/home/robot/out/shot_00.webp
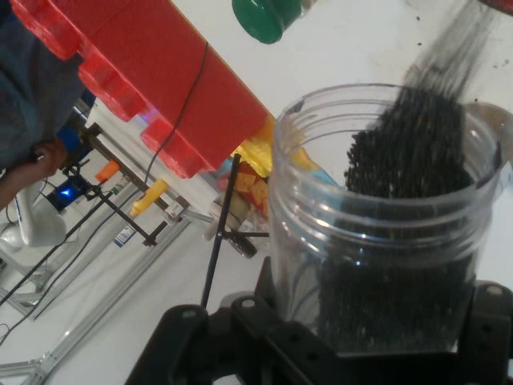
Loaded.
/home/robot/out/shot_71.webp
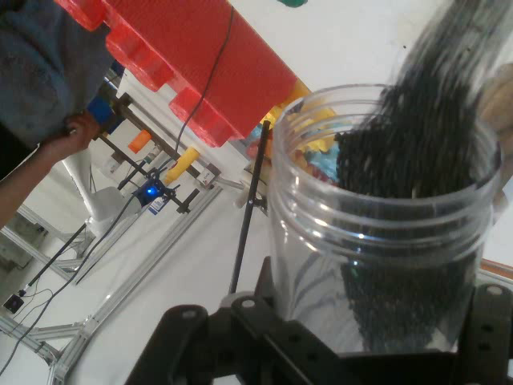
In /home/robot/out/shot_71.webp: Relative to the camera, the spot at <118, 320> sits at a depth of 2.42 meters.
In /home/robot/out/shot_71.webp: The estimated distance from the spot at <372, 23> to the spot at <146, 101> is 1.45 meters.
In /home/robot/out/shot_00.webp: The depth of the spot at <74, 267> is 3.20 meters.
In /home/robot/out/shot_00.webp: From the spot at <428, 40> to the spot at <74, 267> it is 3.21 meters.
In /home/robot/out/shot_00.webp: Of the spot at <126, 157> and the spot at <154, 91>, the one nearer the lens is the spot at <154, 91>.
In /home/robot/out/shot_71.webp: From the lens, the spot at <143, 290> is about 2.44 meters away.
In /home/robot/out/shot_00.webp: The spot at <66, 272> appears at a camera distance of 3.24 meters.
